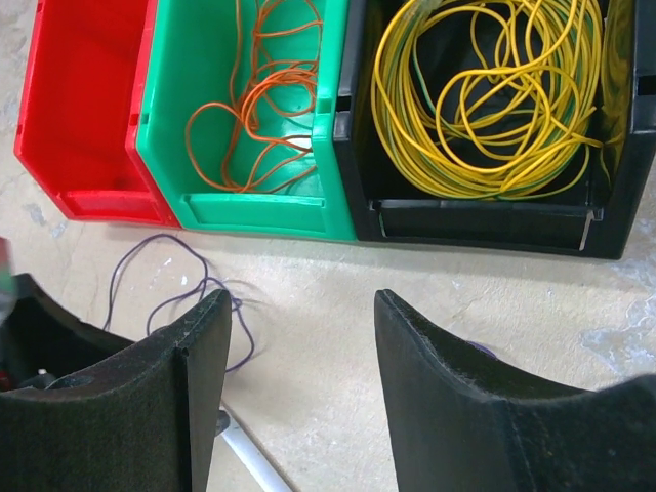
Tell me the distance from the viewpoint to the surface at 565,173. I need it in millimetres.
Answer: That's 225 mm.
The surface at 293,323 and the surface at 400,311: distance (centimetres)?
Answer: Estimated: 17.6 cm.
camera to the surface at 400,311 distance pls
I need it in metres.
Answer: 0.119 m, roughly.
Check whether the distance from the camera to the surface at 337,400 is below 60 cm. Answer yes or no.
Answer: yes
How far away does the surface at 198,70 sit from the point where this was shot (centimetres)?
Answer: The surface at 198,70 sits about 27.4 cm away.
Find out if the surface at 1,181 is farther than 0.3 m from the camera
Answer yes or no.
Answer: yes
